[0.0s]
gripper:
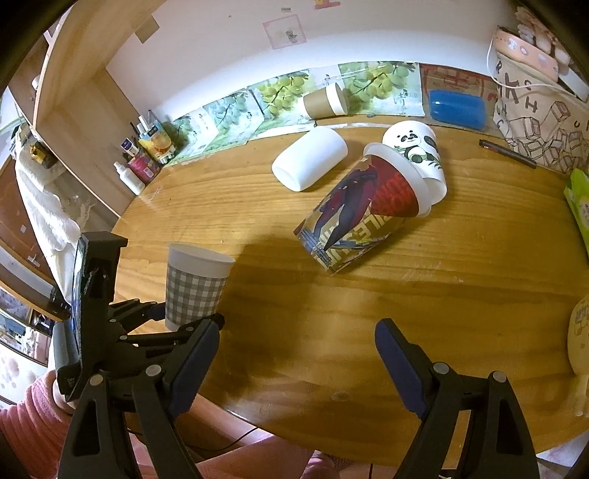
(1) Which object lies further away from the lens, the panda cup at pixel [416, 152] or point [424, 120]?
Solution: point [424, 120]
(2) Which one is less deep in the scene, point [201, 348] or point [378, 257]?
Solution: point [201, 348]
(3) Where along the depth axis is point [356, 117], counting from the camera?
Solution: roughly 362 mm
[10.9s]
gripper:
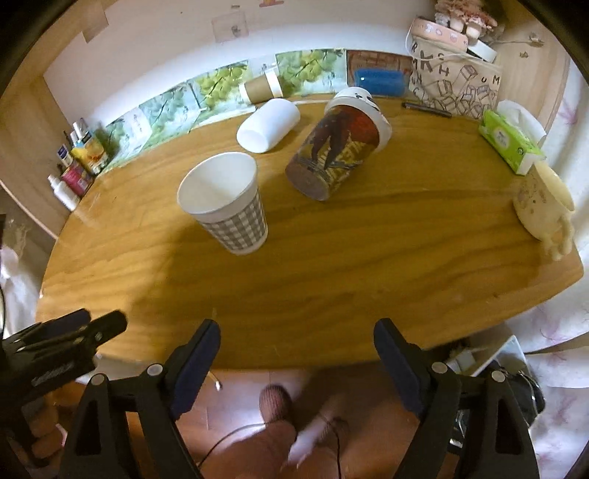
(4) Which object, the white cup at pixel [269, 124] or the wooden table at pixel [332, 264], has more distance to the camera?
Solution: the white cup
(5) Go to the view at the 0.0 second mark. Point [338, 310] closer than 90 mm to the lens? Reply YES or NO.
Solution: NO
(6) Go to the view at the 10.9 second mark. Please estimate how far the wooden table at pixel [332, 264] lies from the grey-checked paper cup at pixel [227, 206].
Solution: roughly 109 mm
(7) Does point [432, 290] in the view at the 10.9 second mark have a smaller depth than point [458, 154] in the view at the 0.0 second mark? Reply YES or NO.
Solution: YES
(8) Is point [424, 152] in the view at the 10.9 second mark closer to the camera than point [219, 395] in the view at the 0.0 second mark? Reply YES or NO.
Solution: NO
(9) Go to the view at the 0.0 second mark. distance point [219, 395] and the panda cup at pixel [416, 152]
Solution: roughly 326 mm
